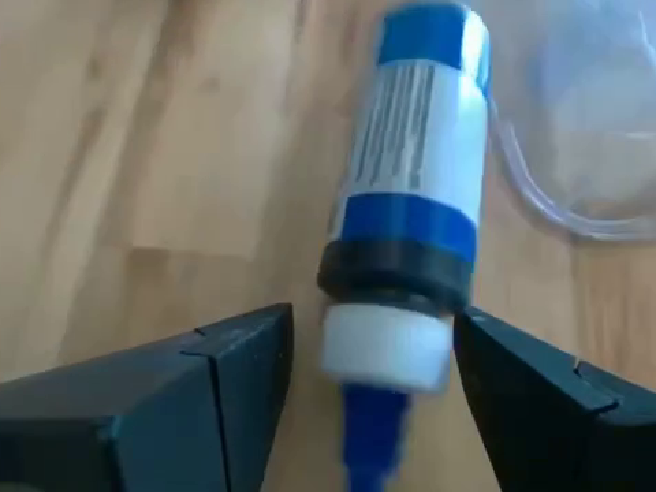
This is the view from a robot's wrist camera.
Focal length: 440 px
Can you tell me whether the surface at (155, 238) or the surface at (444, 350) is closer to the camera? the surface at (444, 350)
i need the depth for the surface at (509, 360) 78 millimeters
What's the range from the camera to the surface at (268, 97)? 148 millimeters
Assess if the surface at (488, 369) is at a larger distance from the camera than the surface at (29, 347). Yes or no? no
